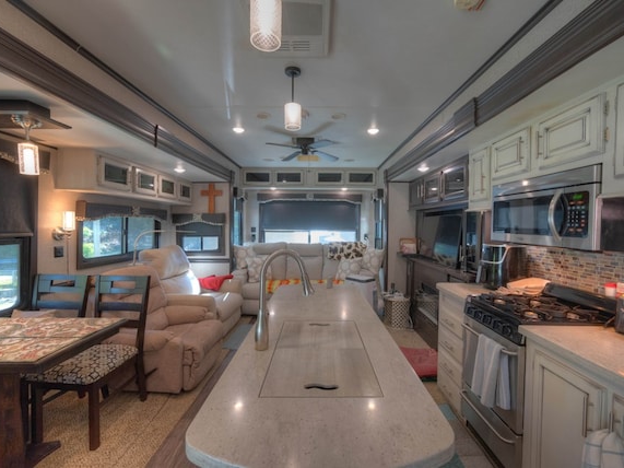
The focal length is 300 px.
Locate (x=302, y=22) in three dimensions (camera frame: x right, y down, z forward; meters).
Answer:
(-0.05, -1.17, 1.66)

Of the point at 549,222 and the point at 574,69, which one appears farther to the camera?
the point at 549,222

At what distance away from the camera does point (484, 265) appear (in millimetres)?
2515

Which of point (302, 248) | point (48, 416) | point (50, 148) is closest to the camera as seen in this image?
point (48, 416)

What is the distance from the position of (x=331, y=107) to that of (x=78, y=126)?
2059 mm

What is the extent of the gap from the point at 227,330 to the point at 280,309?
227cm

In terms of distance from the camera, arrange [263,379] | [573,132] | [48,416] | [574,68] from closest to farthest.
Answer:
1. [263,379]
2. [574,68]
3. [573,132]
4. [48,416]

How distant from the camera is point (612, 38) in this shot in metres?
1.15

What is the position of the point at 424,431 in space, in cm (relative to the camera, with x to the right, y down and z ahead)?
(30, 52, 78)

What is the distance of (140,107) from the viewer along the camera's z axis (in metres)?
2.64

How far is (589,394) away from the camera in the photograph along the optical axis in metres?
1.22

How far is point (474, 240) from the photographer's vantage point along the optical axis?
9.99ft

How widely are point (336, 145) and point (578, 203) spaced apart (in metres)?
3.07

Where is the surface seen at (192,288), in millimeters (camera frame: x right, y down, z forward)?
(-1572, 715, 4003)

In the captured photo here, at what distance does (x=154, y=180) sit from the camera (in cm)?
402

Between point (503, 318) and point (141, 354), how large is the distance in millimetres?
2675

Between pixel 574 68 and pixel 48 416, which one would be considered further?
pixel 48 416

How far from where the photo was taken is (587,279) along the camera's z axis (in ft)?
6.26

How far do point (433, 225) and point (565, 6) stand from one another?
3.10 m

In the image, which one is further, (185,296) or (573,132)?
(185,296)

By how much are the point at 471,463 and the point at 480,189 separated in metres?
2.01

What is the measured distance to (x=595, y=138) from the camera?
1.47m

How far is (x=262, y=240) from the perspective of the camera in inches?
272
